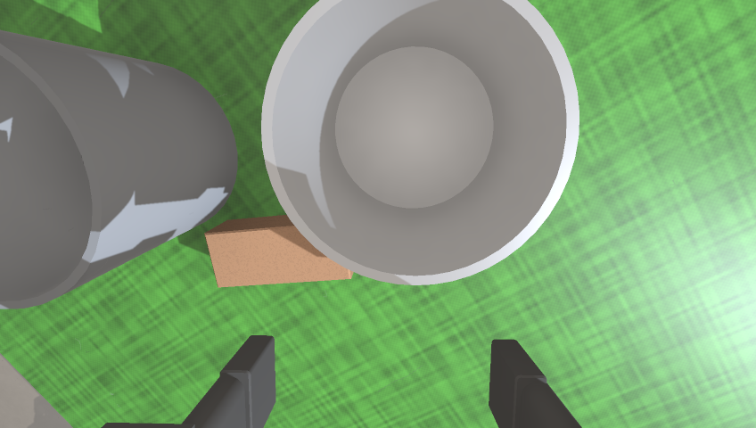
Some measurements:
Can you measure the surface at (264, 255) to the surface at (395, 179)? 76 millimeters
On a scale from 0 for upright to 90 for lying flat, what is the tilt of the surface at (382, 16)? 4 deg
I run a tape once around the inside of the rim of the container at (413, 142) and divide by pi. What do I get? 87 millimeters
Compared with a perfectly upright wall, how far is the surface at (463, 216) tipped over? 5 deg
